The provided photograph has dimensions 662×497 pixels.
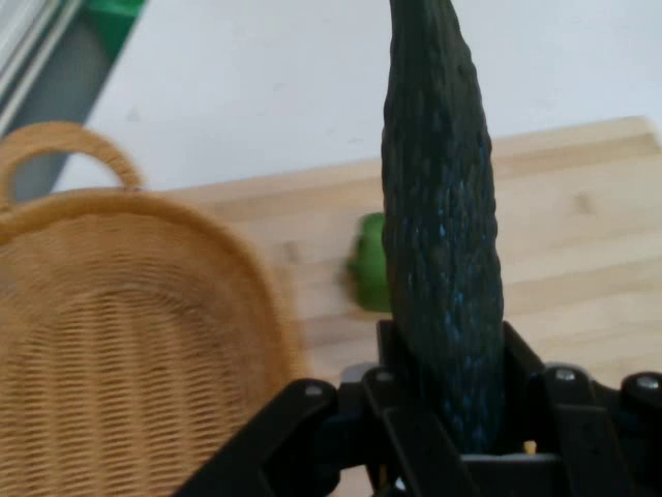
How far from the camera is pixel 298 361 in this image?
1.271 ft

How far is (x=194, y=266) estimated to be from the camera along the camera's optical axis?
1.549 feet

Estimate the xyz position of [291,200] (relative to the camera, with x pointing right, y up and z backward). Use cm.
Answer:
(-3.5, 4.1, -54.1)

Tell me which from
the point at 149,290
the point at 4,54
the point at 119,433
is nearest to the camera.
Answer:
the point at 119,433

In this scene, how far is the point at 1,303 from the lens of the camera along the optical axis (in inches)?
18.22

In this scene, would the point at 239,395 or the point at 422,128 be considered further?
the point at 239,395

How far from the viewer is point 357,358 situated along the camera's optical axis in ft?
1.538

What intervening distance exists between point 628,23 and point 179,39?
46.8 centimetres

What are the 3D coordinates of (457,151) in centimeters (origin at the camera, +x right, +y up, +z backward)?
(2.9, 2.2, -14.4)

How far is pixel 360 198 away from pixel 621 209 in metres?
0.218

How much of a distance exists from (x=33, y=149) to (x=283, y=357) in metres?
0.224

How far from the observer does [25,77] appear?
65.9 cm

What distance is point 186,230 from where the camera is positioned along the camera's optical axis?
46.1 centimetres

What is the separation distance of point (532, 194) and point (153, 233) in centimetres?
31.5

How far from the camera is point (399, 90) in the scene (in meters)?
0.148

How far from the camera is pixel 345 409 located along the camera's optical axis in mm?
135

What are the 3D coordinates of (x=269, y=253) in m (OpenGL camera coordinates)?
(-0.051, -0.004, -0.515)

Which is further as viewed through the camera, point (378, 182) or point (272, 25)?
point (272, 25)

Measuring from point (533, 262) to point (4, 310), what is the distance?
1.332 ft

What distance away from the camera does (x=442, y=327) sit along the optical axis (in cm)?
14.7

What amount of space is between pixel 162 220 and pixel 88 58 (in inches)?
13.92

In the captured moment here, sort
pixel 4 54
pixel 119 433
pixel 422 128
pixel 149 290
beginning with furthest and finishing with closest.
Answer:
1. pixel 4 54
2. pixel 149 290
3. pixel 119 433
4. pixel 422 128

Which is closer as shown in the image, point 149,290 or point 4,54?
point 149,290
